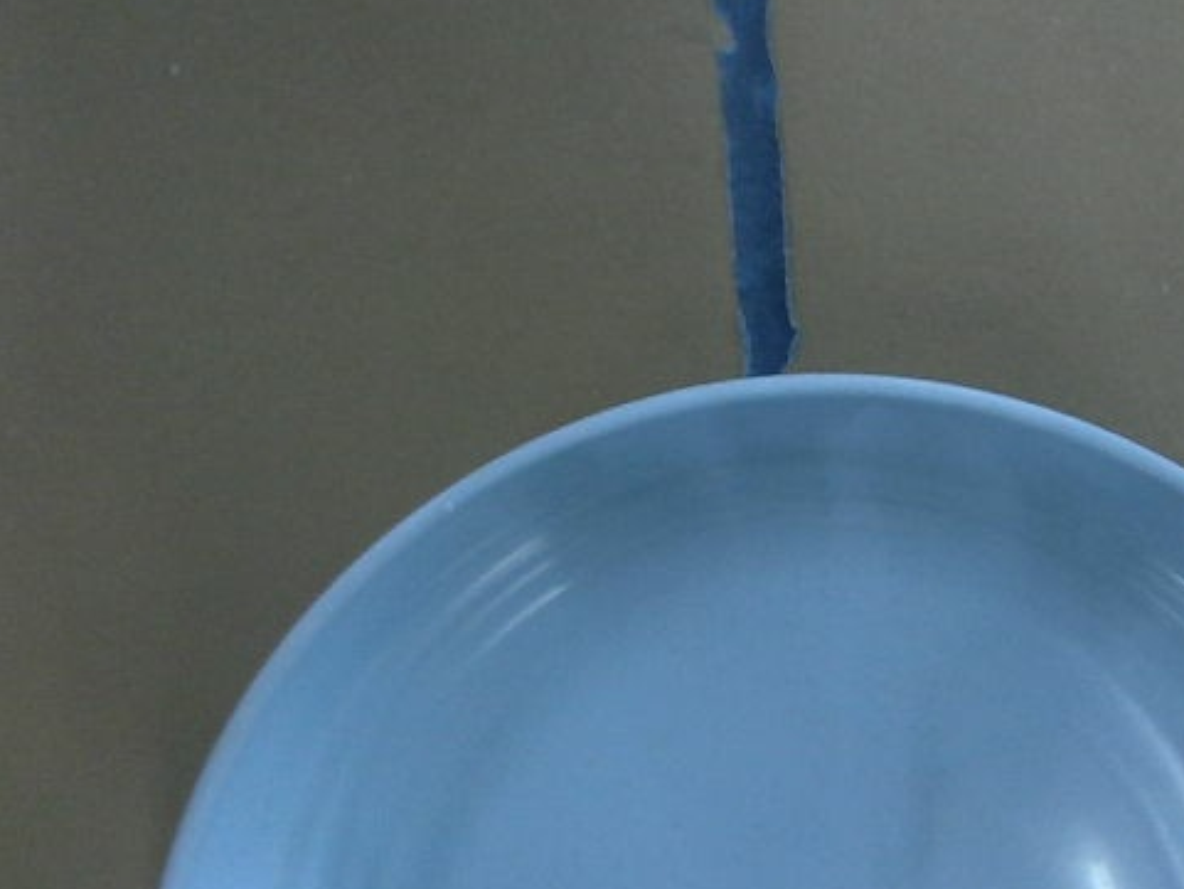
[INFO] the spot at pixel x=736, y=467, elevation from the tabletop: 15 millimeters
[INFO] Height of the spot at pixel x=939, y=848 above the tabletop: 0 millimeters
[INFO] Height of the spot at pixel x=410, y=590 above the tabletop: 21 millimeters
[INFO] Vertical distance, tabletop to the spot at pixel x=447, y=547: 22 millimeters
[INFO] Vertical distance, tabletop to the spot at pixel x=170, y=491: 0 millimeters
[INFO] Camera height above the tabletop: 188 millimeters
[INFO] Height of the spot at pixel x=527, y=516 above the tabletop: 20 millimeters
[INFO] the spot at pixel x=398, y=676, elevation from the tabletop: 15 millimeters
